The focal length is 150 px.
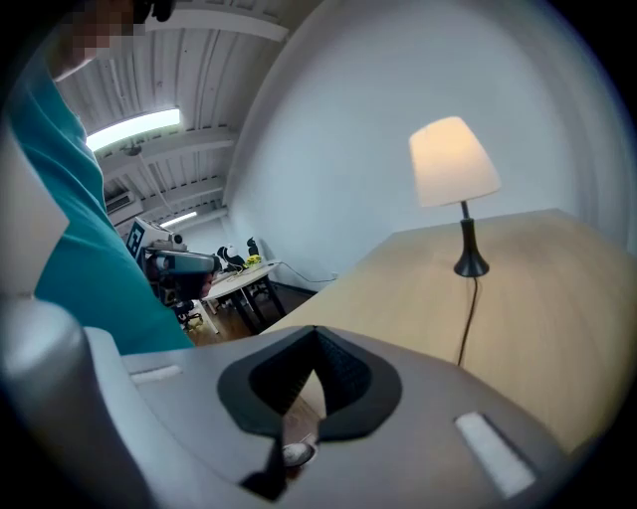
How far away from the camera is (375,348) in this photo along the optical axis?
74 millimetres

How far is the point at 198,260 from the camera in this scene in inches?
8.06

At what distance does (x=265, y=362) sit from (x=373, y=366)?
51mm

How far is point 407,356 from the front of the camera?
0.063 meters

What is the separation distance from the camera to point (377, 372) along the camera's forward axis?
53mm

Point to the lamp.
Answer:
(453, 162)

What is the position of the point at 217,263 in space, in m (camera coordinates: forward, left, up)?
(0.230, 0.172, -0.024)

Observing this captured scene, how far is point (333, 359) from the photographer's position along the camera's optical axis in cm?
8.0

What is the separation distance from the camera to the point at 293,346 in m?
0.081

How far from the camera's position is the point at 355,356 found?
0.216 feet

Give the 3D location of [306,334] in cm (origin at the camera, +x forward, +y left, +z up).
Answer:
(9.4, 0.8, -5.7)

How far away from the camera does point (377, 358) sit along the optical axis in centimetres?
6.4
